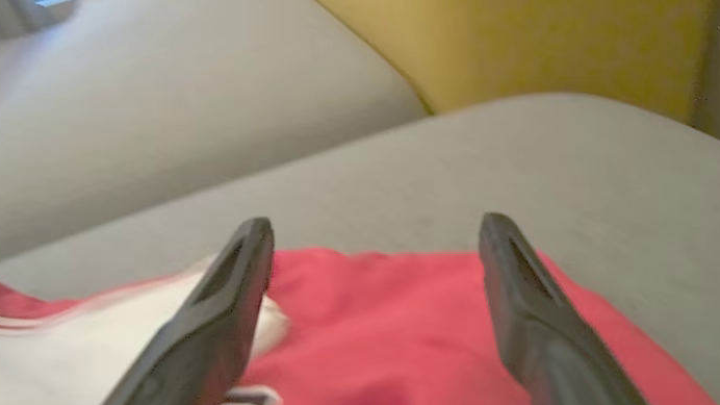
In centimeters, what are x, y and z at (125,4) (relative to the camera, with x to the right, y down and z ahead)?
(-51.7, -43.6, 112.3)

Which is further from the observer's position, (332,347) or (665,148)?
(665,148)

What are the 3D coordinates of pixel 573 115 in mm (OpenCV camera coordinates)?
(162, -66, 385)

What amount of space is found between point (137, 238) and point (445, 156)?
216mm

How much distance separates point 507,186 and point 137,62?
0.601 metres

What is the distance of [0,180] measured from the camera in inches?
20.60

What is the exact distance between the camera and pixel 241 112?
544 millimetres

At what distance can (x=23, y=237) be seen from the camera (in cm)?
49.9

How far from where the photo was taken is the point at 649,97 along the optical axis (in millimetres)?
573

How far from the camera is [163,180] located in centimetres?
51.8

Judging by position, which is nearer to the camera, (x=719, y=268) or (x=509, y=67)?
(x=719, y=268)

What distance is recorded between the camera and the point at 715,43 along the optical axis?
1.850ft

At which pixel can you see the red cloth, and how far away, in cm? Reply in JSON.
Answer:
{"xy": [377, 358], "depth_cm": 18.2}

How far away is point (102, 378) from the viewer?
0.683ft

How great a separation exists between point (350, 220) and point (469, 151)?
0.104m

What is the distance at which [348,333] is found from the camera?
0.202 m

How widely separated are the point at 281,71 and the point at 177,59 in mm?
180

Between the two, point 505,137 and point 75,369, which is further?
point 505,137
